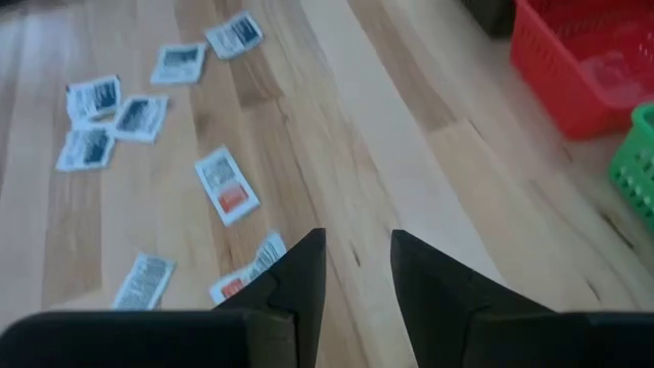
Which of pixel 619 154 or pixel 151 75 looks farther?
pixel 151 75

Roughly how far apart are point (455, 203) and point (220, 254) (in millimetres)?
170

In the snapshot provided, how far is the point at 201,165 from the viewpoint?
0.891 feet

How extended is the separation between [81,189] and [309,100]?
20.7 cm

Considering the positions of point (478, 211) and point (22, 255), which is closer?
point (478, 211)

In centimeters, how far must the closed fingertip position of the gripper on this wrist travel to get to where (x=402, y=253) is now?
2.1

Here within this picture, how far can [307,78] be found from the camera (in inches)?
11.70

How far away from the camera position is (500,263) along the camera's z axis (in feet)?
0.687

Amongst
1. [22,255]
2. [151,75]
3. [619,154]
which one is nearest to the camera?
[619,154]

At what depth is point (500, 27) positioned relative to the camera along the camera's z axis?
0.271 m

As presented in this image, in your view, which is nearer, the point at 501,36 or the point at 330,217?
the point at 330,217

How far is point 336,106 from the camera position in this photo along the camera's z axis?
0.916ft

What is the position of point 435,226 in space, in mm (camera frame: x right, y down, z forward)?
(74, 28, 225)

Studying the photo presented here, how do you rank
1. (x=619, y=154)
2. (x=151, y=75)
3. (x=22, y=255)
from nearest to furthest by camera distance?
(x=619, y=154) → (x=22, y=255) → (x=151, y=75)

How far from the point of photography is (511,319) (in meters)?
0.048

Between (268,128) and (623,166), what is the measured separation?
0.815ft

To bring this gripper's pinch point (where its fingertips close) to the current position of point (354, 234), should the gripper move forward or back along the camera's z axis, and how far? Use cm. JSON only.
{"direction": "forward", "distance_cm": 12.1}

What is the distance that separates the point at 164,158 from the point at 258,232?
4.43 inches

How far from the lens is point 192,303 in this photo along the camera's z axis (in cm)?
22.4

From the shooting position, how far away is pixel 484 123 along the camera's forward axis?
253mm

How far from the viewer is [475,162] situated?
24.1cm

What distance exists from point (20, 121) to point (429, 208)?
392 mm

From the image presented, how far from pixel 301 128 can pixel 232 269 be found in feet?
0.404

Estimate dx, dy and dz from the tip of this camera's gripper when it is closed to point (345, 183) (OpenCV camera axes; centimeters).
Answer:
(0.3, -2.0, 13.9)

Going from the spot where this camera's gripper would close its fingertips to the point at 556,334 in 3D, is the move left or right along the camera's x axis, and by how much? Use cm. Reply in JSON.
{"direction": "right", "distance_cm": 1.7}

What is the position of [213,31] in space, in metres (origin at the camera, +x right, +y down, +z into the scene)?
(-0.118, -0.160, 0.341)

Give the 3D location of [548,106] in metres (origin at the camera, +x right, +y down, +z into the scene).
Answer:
(0.164, -0.058, 0.244)
